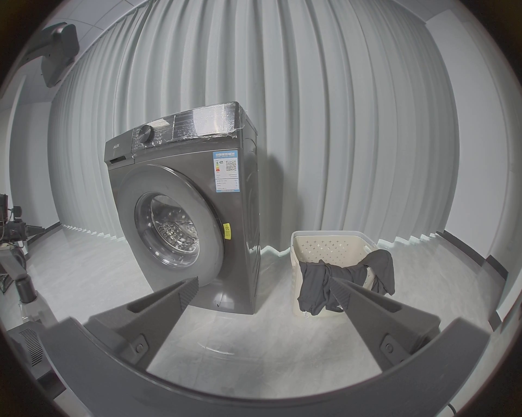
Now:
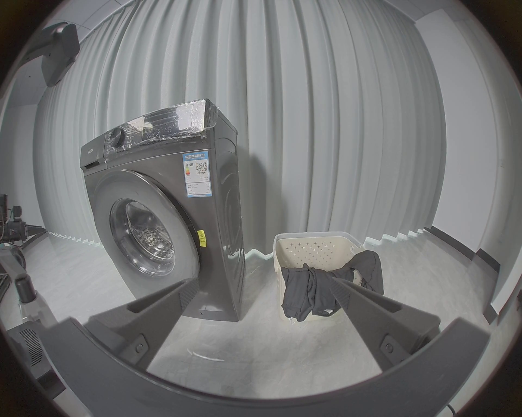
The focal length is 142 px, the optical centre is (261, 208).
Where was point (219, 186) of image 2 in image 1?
[245, 183]
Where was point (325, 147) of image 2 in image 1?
[340, 148]
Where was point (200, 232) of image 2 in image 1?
[226, 225]
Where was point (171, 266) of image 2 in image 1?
[194, 258]
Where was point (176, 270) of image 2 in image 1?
[198, 262]
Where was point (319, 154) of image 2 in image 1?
[334, 155]
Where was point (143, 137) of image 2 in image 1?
[174, 135]
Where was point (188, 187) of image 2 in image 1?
[217, 183]
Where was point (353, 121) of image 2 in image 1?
[368, 123]
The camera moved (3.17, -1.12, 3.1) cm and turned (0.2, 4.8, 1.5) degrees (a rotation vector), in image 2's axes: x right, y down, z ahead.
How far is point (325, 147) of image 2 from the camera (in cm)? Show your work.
In image 1: (340, 148)
Lens distortion: too large to triangulate
Depth ≈ 81.3 cm
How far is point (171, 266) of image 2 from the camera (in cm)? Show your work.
In image 1: (194, 258)
Lens distortion: too large to triangulate
Depth ≈ 40.9 cm
